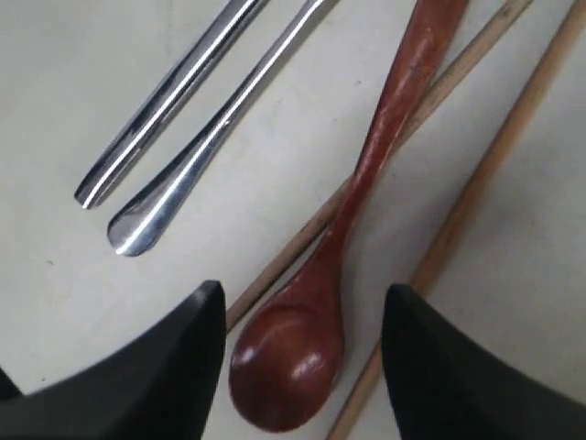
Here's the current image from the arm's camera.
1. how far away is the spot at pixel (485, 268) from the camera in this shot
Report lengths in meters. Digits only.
0.159
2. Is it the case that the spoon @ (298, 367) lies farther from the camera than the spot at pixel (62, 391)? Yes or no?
yes
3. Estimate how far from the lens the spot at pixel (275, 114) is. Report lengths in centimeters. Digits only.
16.6
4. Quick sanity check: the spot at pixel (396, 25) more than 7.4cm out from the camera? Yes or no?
yes
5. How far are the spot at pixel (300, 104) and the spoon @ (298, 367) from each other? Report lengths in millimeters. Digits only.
94
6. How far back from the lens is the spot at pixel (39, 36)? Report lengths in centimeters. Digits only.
18.1
